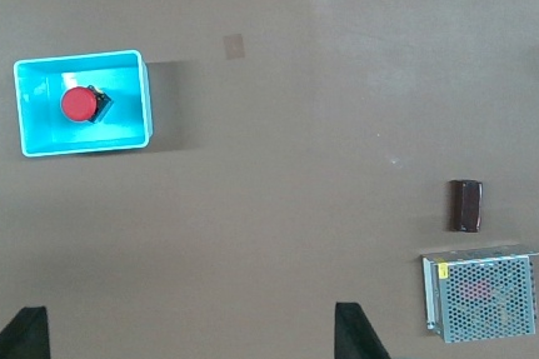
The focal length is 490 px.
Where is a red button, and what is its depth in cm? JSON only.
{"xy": [78, 103], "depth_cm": 53.1}
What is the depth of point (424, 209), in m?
0.605
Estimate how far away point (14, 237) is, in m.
0.617
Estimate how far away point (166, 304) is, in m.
0.617
